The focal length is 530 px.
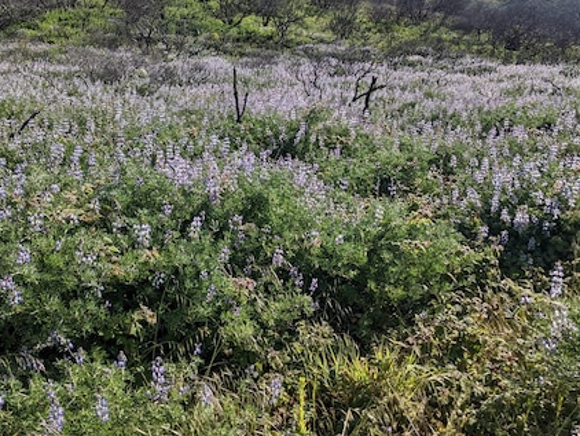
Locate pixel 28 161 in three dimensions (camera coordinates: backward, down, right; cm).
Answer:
(-664, -72, -333)

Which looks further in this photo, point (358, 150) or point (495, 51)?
point (495, 51)

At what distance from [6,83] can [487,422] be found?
13952 mm

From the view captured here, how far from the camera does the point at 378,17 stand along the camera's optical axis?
54336mm

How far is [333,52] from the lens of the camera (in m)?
30.6

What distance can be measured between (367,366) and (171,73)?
1595 centimetres

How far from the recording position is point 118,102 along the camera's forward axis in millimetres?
10424

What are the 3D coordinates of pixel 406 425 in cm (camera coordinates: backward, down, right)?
(-363, 136, 76)

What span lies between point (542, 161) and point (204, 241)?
185 inches

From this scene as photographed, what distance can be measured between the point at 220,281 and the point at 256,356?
615 millimetres

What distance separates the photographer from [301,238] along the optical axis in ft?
15.3

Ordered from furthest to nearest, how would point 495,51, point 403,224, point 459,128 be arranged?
point 495,51
point 459,128
point 403,224

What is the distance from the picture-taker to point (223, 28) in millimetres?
41533

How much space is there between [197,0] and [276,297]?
5360cm

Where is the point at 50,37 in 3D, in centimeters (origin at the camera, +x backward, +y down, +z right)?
(-3597, -1258, -1677)

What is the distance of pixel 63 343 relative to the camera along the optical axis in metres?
3.48

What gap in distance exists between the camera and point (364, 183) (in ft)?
22.7

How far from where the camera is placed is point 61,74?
1723cm

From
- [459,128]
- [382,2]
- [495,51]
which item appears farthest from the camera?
[382,2]

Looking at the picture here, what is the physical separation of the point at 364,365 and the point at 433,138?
5632 mm

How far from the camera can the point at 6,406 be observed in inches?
124

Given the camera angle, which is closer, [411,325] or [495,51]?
[411,325]

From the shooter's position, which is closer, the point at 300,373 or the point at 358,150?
the point at 300,373
